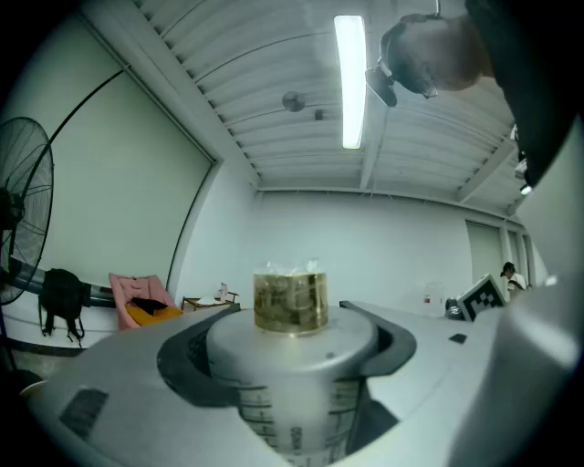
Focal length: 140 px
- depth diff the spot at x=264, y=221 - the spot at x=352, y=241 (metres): 0.53
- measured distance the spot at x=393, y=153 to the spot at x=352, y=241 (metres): 1.48
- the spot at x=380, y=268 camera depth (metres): 1.88
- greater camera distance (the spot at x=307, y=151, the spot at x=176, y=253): spot at x=307, y=151
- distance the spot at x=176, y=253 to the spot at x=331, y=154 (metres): 2.59
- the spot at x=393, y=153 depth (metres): 1.54
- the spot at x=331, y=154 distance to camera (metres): 1.87
